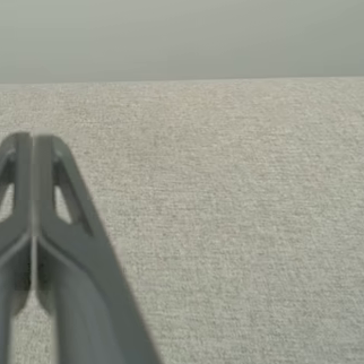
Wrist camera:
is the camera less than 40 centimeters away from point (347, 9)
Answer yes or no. no
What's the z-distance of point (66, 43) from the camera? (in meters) In camera coordinates, point (66, 43) has a depth of 0.64 meters.
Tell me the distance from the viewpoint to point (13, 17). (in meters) Relative to the camera, point (13, 17) sits at a depth of 0.61 meters.
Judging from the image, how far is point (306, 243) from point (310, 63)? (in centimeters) The 3D distance between point (306, 243) and point (310, 63) comes to 43 centimeters.
